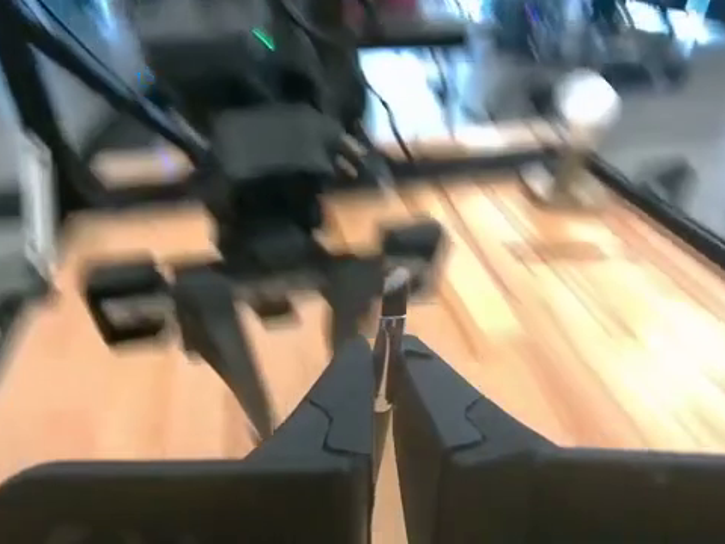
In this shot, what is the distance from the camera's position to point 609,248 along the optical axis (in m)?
0.57

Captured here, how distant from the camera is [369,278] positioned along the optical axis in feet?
0.76

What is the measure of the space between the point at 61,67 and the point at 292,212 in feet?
1.50

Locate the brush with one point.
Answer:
(382, 340)

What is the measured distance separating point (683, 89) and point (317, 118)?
177.69 inches

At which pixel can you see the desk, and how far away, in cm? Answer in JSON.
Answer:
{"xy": [576, 348], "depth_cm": 44.2}

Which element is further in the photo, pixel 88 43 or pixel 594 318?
pixel 88 43

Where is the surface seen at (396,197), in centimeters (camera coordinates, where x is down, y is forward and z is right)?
(-10.1, 66.8, 4.5)

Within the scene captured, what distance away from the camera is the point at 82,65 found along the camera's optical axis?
525 millimetres

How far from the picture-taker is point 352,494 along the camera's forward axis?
35 mm

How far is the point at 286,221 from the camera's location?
0.24m

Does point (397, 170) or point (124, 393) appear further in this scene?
point (397, 170)

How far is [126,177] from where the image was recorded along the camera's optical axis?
67.9 cm

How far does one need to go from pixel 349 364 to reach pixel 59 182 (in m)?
0.62

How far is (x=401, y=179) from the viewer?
0.69 m

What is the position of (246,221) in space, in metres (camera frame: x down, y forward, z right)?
(-0.024, 0.233, -0.056)

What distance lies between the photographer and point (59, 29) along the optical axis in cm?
50.4

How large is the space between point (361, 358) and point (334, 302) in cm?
13.7

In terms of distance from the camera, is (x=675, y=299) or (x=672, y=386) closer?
(x=672, y=386)
